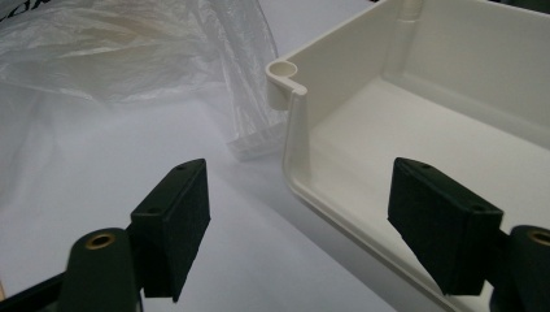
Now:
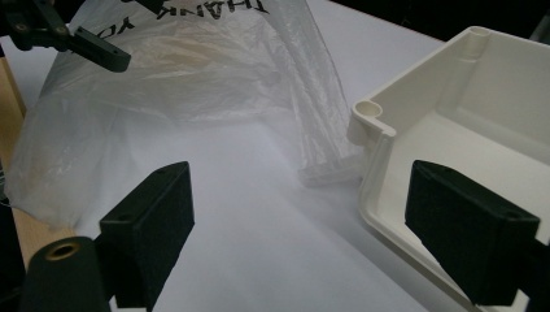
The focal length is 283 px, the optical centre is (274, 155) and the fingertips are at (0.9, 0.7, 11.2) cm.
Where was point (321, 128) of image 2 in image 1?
[250, 97]
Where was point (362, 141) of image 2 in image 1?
[281, 104]
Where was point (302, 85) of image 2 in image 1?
[232, 55]
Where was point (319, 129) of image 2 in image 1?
[248, 99]
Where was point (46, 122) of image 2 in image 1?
out of view
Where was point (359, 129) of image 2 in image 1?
[276, 92]
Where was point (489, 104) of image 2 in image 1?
[433, 67]
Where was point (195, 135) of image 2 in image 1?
[128, 117]
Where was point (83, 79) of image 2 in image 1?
out of view
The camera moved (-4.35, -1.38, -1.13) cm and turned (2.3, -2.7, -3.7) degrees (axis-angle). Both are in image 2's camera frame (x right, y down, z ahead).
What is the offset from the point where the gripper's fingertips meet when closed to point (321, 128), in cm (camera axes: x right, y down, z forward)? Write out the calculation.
In image 1: (250, 97)
Lens distortion: small
Without the rotation = (250, 97) rotated by (-2.3, 2.7, 3.7) degrees = (267, 108)
Parallax in x = 267 − 321 = -54 px
Pixels from centre = 267 − 274 = -7 px
Depth = (focal length × move right − pixels from centre × move ahead) / parallax = (283 × (-4.35) − (-7) × (-1.13)) / (-54) = (-1231.05 − 7.91) / (-54) = -1238.96 / (-54) = 22.9 cm
Right of the camera = (x − centre x) × depth / focal length = (321 − 274) × 22.9 / 283 = 3.8 cm
Down from the camera = (y − centre y) × depth / focal length = (128 − 155) × 22.9 / 283 = -2.2 cm
From the fingertips = (right, down, depth) − fingertips = (3.8, -2.2, 22.9) − (0.9, 0.7, 11.2) = (2.9, -2.9, 11.7) cm
Between the fingers? no
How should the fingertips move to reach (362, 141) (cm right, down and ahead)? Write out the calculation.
In image 1: (281, 104)
Lens distortion: small
Without the rotation = (281, 104) rotated by (-2.3, 2.7, 3.7) degrees = (297, 117)
Parallax in x = 297 − 362 = -65 px
Pixels from centre = 297 − 274 = 23 px
Depth = (focal length × move right − pixels from centre × move ahead) / parallax = (283 × (-4.35) − 23 × (-1.13)) / (-65) = (-1231.05 − (-25.99)) / (-65) = -1205.06 / (-65) = 18.5 cm
Right of the camera = (x − centre x) × depth / focal length = (362 − 274) × 18.5 / 283 = 5.8 cm
Down from the camera = (y − centre y) × depth / focal length = (141 − 155) × 18.5 / 283 = -0.9 cm
From the fingertips = (right, down, depth) − fingertips = (5.8, -0.9, 18.5) − (0.9, 0.7, 11.2) = (4.9, -1.6, 7.3) cm
Between the fingers? no
